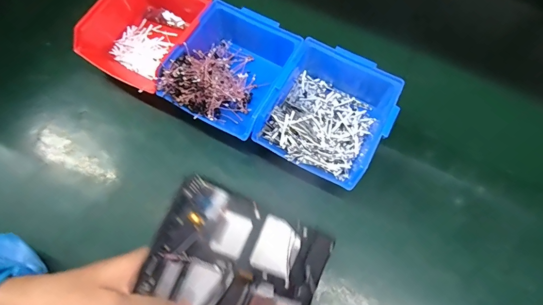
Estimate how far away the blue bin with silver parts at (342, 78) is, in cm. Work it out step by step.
Edge pixels: (365, 58), (300, 167)
True size ~ 14.8 cm
Apparent size = sqrt((365 - 300)**2 + (167 - 58)**2) = 127 px
Focal length ~ 340 px
Distance from the camera = focal length * true size / apparent size = 340 * 14.8 / 127 = 39.6 cm
